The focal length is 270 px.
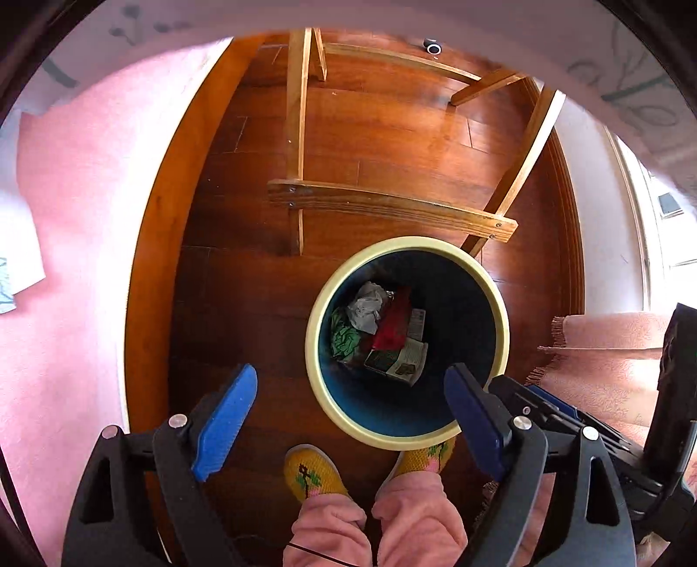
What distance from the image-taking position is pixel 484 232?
1.330 ft

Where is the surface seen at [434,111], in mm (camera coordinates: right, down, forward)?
(237, -497, 582)

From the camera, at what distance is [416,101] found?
0.580 m

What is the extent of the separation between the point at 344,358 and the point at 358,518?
0.309 m

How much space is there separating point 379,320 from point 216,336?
0.317 metres

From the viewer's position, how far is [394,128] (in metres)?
0.564

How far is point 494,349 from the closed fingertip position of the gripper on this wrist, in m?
0.237

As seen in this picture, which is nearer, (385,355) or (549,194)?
(385,355)

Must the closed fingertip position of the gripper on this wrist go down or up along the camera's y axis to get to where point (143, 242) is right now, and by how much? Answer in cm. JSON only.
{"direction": "up", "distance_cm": 9.4}

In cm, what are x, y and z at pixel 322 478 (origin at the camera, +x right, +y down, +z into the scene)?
(-4.8, 35.5, 42.7)

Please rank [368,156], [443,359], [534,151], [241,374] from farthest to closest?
1. [368,156]
2. [443,359]
3. [534,151]
4. [241,374]

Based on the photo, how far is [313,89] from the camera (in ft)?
1.818

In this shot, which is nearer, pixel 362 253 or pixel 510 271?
pixel 362 253

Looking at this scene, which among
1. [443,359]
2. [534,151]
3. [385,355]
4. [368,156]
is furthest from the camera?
[368,156]

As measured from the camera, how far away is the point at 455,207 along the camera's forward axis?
0.368m

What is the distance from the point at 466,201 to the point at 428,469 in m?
0.595

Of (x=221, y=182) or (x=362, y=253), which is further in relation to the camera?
(x=221, y=182)

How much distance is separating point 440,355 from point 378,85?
2.295 ft

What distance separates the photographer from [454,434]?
26.4 centimetres

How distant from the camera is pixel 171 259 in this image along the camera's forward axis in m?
0.314

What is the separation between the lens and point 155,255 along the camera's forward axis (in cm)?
27.3

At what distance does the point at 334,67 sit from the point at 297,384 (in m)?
0.833

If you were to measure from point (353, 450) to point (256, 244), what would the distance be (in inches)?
18.32

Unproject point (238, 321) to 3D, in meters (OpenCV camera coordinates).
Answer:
(-0.210, 0.053, 0.491)

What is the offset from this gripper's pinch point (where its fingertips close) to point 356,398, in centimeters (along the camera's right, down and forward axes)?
(1.3, 11.2, 22.7)

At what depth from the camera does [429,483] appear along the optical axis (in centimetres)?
39.4

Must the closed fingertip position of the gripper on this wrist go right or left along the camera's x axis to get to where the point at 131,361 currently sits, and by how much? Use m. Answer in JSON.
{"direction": "left", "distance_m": 0.256}
